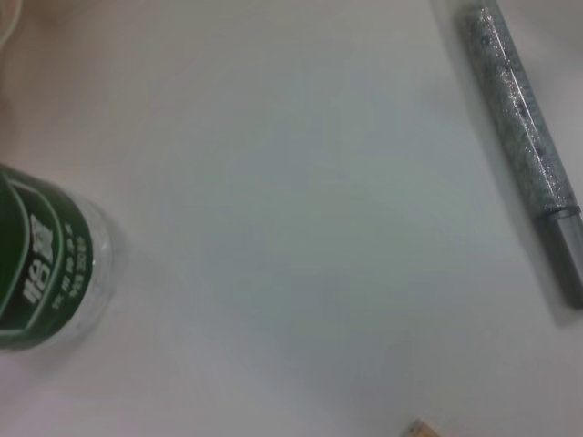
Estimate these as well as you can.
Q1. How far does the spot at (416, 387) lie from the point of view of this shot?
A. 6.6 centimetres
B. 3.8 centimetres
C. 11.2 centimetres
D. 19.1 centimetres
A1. D. 19.1 centimetres

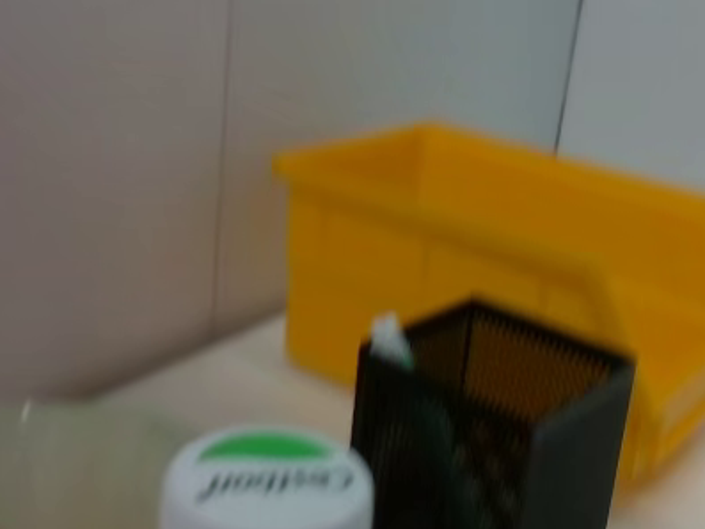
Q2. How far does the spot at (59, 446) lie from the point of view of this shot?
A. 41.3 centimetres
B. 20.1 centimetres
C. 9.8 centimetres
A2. A. 41.3 centimetres

